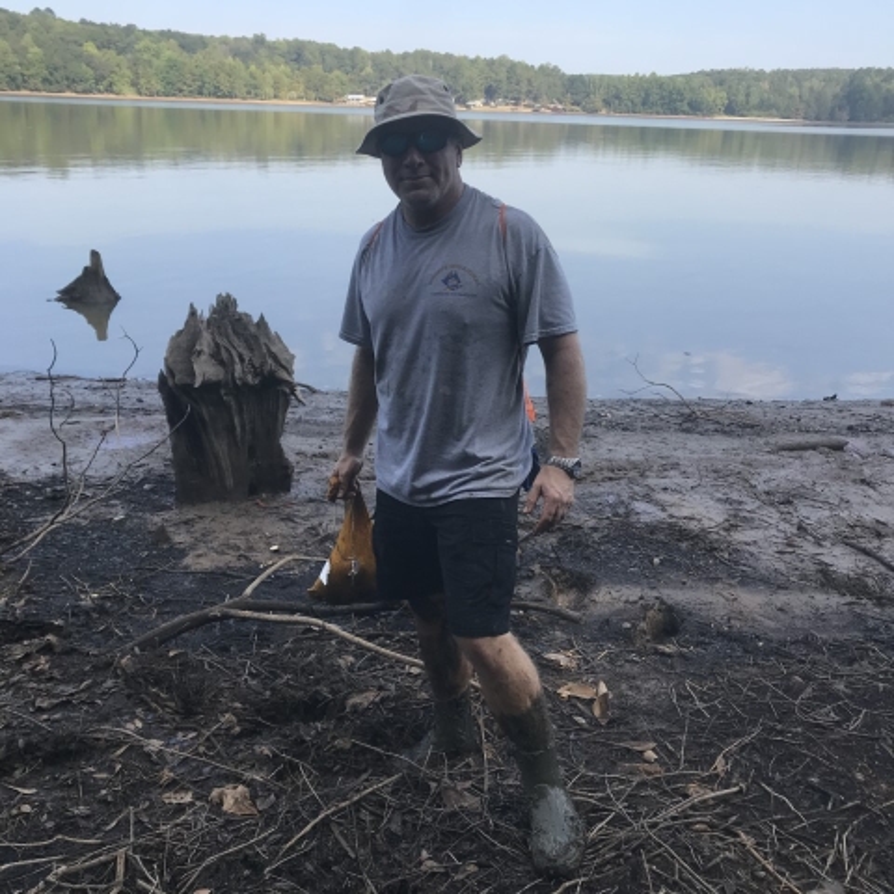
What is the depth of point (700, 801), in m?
3.109
